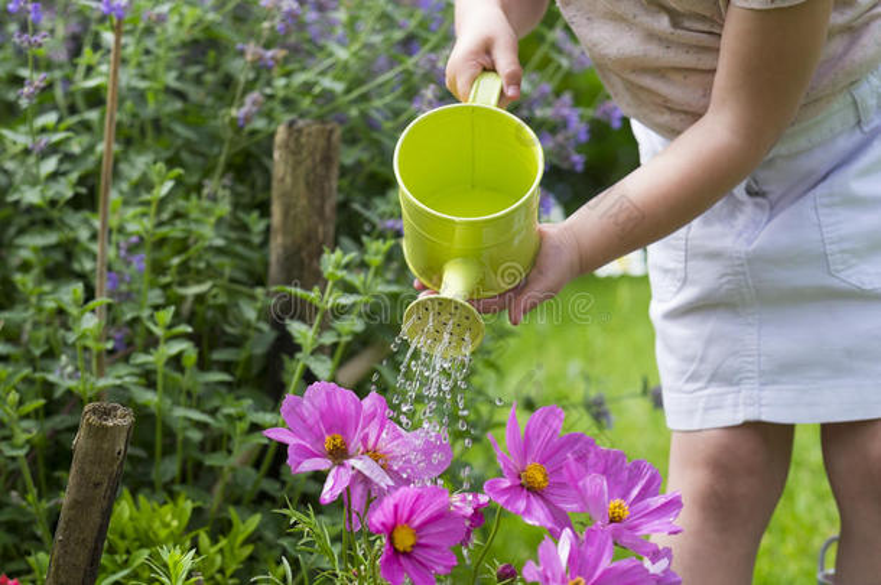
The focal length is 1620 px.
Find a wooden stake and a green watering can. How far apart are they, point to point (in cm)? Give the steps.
Wooden stake: at (299, 221), depth ≈ 157.8 cm
Green watering can: at (467, 214), depth ≈ 125.5 cm
Gap in the image plane ≈ 15.8 cm
Depth gap = 157.8 - 125.5 = 32.3 cm
Distance = sqrt(gap in the image plane^2 + depth gap^2) = sqrt(15.8^2 + 32.3^2) = 36.0 cm
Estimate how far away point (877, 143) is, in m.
1.316
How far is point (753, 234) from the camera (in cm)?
133.8
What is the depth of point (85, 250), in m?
1.647
